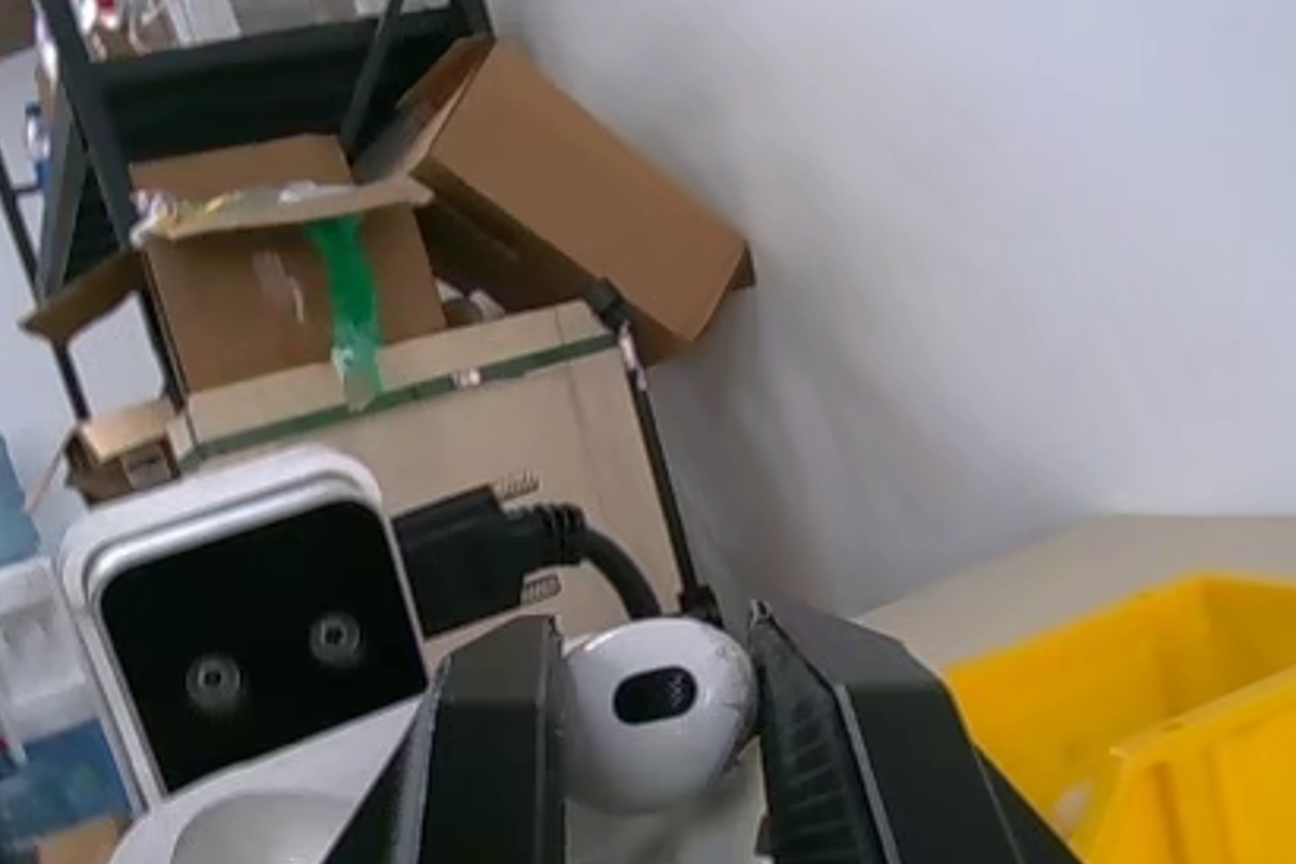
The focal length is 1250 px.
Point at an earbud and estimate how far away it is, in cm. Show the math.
Pixel: (657, 688)
Opposite edges: (660, 619), (660, 808)
Apparent span = 808 - 619 = 189 px
True span ~ 1.5 cm
Depth = focal length * true span / apparent span = 1250 * 1.5 / 189 = 9.9 cm
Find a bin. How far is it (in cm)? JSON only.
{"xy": [1240, 742], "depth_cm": 35.8}
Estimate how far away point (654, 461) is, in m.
1.087
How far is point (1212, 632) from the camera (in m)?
0.484
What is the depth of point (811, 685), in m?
0.081
